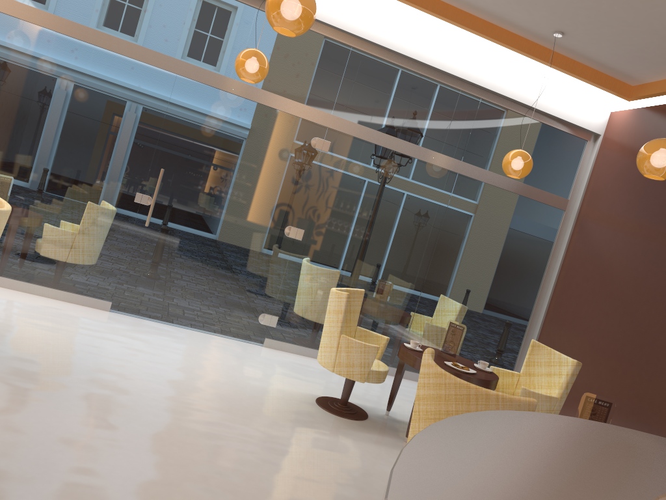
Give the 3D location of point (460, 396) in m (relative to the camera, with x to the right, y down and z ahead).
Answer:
(0.61, 0.70, 2.75)

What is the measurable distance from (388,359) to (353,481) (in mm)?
3173

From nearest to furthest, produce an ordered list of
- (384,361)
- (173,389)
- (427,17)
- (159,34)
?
1. (173,389)
2. (159,34)
3. (427,17)
4. (384,361)

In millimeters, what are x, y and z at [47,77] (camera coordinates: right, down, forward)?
(-2718, -1636, 5485)

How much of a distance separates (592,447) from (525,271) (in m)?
5.59

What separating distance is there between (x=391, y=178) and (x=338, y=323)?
235 cm

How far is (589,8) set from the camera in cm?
511

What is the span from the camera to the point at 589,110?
6.96 m

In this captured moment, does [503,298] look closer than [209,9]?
No

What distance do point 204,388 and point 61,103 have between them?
3.13 metres

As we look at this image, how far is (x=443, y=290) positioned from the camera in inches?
270

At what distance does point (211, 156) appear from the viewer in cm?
597

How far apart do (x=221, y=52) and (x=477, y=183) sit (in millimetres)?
3219

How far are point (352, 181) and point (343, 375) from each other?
2.46 m

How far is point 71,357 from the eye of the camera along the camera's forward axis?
4312mm

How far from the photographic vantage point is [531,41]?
6.17 m

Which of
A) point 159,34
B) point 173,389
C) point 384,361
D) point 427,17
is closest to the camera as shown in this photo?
point 173,389

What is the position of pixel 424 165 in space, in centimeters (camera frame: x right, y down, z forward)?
(104, -96, 659)

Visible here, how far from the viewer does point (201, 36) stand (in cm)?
580

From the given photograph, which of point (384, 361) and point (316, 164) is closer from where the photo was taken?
point (316, 164)

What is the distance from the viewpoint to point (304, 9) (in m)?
3.22

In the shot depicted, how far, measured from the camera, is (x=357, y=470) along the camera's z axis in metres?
3.84
